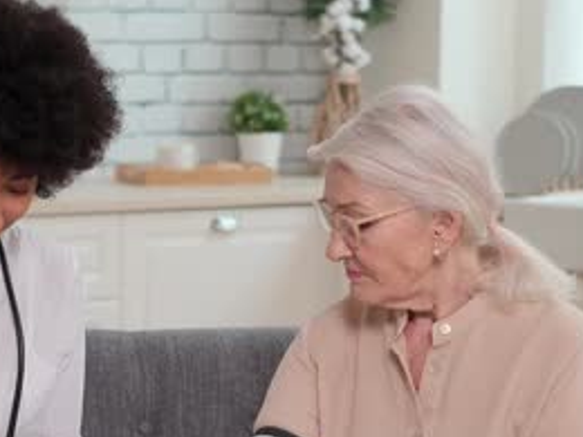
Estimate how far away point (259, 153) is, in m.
5.55
